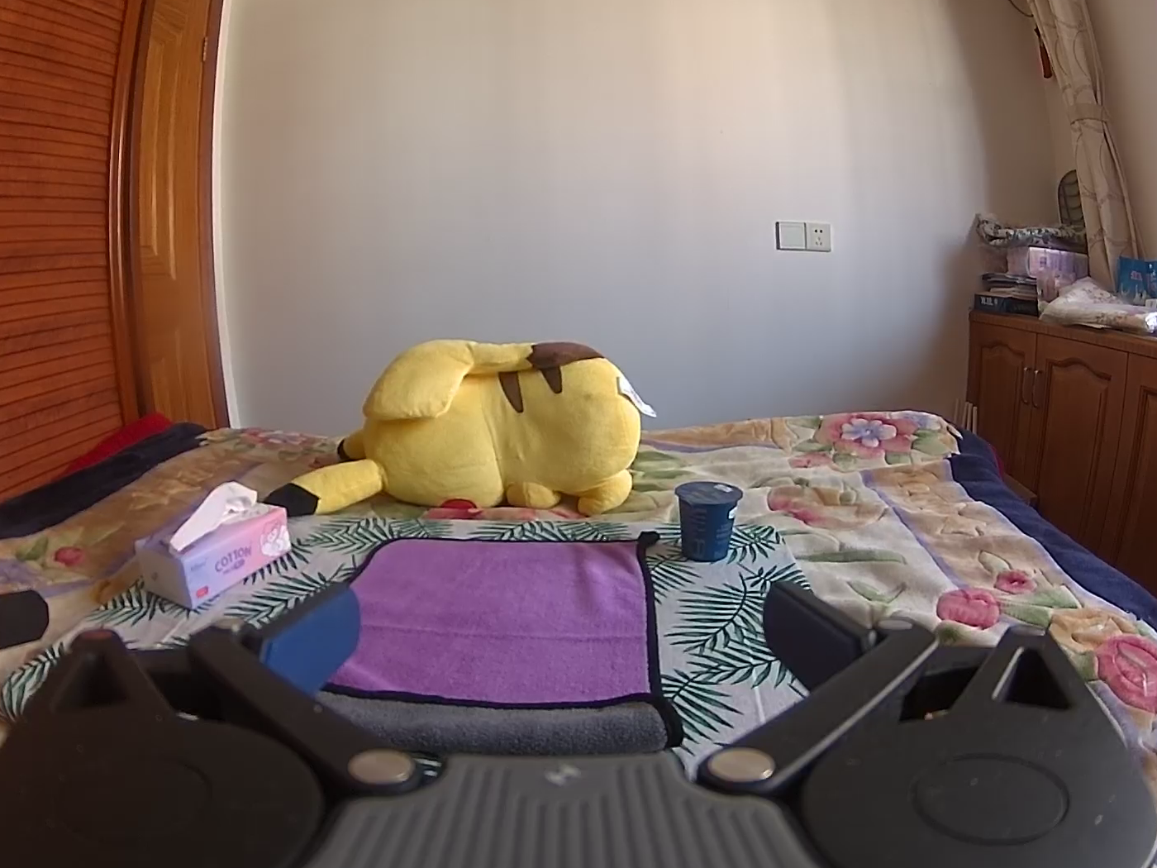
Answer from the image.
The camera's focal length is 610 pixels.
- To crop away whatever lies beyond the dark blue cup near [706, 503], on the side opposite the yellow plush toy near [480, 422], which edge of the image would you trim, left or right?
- Right
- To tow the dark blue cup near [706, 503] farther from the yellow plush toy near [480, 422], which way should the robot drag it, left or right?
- Right
